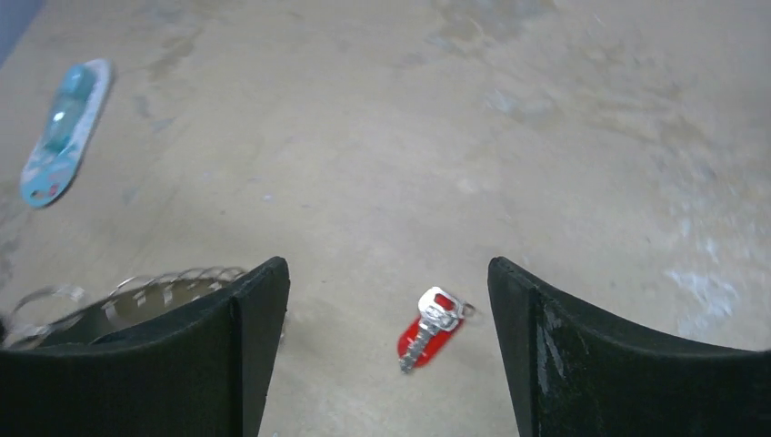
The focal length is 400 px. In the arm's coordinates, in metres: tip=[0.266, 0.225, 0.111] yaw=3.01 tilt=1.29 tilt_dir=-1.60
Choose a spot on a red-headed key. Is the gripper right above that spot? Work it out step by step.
Red-headed key: at (435, 327)
Spot straight below the gripper: (442, 307)
Gap right in the image: about -0.006 m
Gap up in the image: about -0.011 m
Image right, in the arm's axes = (cos(yaw), sin(yaw)) = (cos(3.01), sin(3.01)) = (-0.991, 0.131)
Image up, in the arm's axes = (-sin(yaw), cos(yaw)) = (-0.131, -0.991)
Move = gap right * image right + gap up * image up = -0.006 * (-0.991, 0.131) + (-0.011) * (-0.131, -0.991) = (0.007, 0.010) m
Target = tip + move = (0.266, 0.225) + (0.007, 0.010) = (0.273, 0.235) m
Length of the move = sqrt(0.007^2 + 0.010^2) = 0.012 m
Lined up (within 0.02 m)? 0.012 < 0.02, so yes
